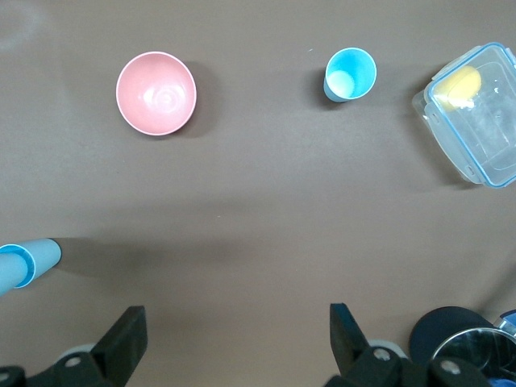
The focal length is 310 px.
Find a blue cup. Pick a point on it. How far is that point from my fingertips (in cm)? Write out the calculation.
Where the fingertips would meet: pixel (239, 308), depth: about 16.4 cm
Blue cup: pixel (350, 76), depth: about 54.5 cm
Ahead = object depth - fingertip depth = 54.5 - 16.4 = 38.1 cm
Right of the fingertips: about 16.9 cm
Down from the fingertips: about -26.6 cm
Straight-line distance = sqrt(ahead^2 + right^2 + down^2) = sqrt(38.1^2 + 16.9^2 + (-26.6)^2) = 49.4 cm
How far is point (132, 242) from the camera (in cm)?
60.1
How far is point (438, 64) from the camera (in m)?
0.541
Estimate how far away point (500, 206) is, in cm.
56.3
